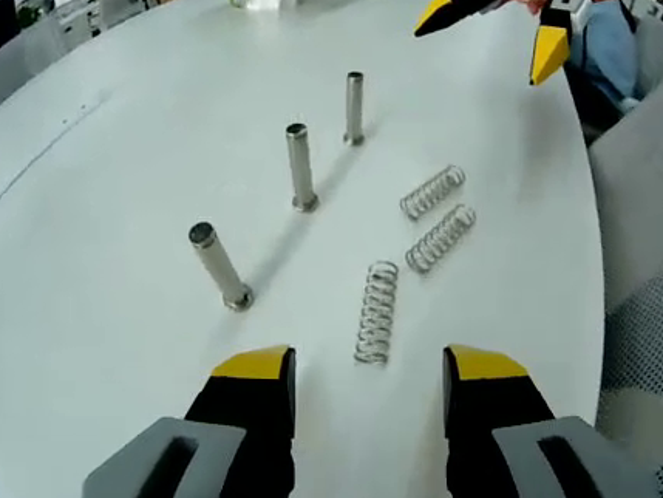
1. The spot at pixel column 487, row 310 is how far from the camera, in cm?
~16.4 centimeters
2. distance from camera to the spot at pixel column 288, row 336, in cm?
~16.4 centimeters
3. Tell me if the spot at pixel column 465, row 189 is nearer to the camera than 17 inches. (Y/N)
Y
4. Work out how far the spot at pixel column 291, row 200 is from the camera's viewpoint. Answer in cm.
~21.7 centimeters
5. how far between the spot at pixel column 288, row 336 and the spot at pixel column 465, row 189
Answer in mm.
~157 millimeters
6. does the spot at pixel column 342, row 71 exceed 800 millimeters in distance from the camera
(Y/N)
N
